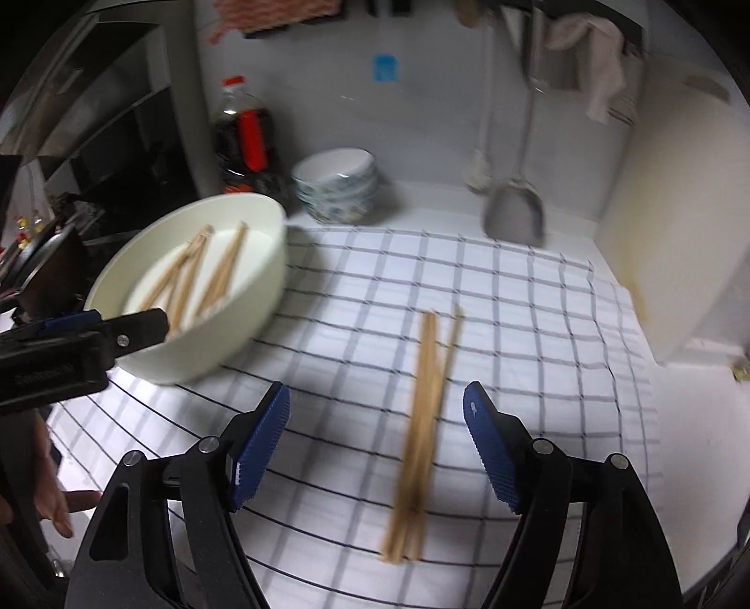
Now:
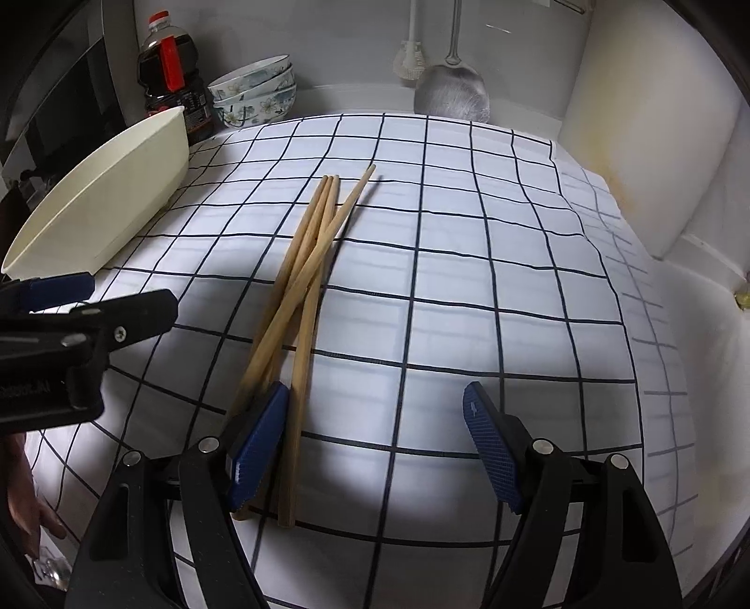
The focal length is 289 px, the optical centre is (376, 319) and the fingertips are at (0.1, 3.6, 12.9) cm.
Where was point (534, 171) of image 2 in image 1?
[576, 299]
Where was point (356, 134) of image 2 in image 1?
[440, 259]
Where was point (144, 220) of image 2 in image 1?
[259, 328]
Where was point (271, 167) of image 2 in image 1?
[369, 286]
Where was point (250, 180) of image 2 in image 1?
[352, 299]
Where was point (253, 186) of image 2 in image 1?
[358, 308]
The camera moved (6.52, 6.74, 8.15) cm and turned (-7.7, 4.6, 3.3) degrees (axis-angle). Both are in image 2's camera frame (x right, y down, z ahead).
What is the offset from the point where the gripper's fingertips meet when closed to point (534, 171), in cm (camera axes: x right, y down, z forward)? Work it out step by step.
Same point in image 1: (576, 299)
Lens distortion: too large to triangulate
Depth ≈ 23.2 cm
Right of the camera ≈ 15.9 cm
Down from the camera ≈ -14.9 cm
From the fingertips = (right, down, depth) - fingertips = (15.9, -14.9, 23.2) - (0.1, 3.6, 12.9) = (15.8, -18.5, 10.3) cm
Is that point where the fingertips would close? no
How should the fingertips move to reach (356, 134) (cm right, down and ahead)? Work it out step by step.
Same point in image 1: (440, 259)
Lens distortion: too large to triangulate
Depth ≈ 25.3 cm
Right of the camera ≈ -2.1 cm
Down from the camera ≈ -19.0 cm
From the fingertips = (right, down, depth) - fingertips = (-2.1, -19.0, 25.3) - (0.1, 3.6, 12.9) = (-2.2, -22.6, 12.4) cm
Is that point where the fingertips would close? no
